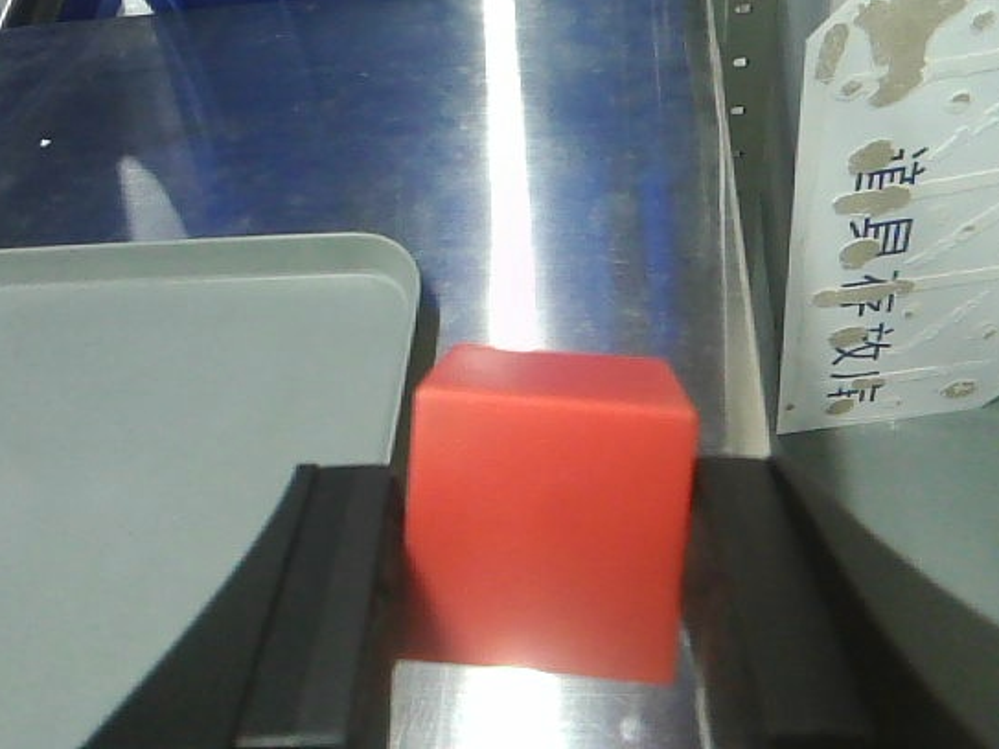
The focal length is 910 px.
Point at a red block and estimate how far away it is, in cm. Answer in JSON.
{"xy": [551, 459], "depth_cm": 10.2}
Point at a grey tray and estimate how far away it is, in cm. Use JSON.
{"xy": [146, 389], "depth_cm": 35.9}
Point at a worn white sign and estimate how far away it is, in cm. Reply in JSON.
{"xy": [964, 118], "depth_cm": 81.8}
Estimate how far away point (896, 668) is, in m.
0.072
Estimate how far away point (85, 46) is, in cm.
54.0
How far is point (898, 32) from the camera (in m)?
0.752
